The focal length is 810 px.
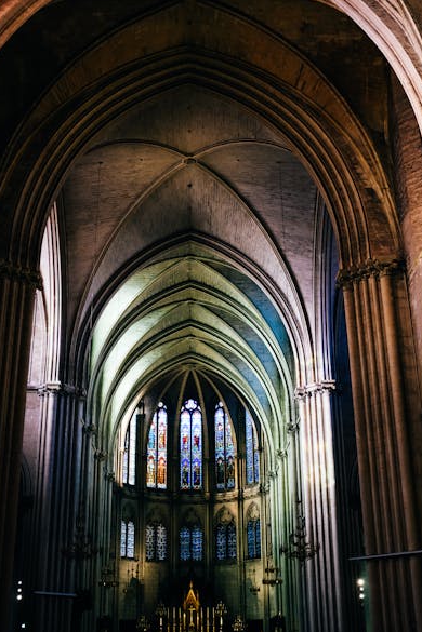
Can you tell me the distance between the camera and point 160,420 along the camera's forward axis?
137ft

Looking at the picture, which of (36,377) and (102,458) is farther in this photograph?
(102,458)

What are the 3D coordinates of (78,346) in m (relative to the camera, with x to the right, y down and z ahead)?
(-3.83, 0.87, 23.29)

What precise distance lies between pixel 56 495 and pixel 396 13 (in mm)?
15076

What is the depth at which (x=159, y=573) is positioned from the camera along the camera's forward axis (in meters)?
39.4

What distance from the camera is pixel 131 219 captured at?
24.3m

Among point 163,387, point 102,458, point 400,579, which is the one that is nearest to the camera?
point 400,579

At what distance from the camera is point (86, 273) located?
2340 cm

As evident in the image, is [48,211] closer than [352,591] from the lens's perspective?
Yes

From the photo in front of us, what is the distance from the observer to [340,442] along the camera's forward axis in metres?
22.7

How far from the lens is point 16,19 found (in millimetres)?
13218

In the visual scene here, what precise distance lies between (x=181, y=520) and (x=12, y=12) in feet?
104

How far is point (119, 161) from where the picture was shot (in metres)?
22.2

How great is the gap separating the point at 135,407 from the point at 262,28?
24479 mm

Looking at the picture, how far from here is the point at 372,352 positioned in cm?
1556

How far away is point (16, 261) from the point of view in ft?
53.4

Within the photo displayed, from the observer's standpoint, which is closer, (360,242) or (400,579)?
(400,579)

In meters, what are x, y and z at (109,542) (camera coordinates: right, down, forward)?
(-4.43, 9.93, 35.61)

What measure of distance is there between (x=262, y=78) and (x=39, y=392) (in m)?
10.5

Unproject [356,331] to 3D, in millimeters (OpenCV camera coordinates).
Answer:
(2861, 295, 15983)

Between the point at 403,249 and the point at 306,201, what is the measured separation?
699 centimetres

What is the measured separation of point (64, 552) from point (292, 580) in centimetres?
1281

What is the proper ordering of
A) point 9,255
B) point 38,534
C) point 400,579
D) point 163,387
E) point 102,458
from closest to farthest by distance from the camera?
1. point 400,579
2. point 9,255
3. point 38,534
4. point 102,458
5. point 163,387
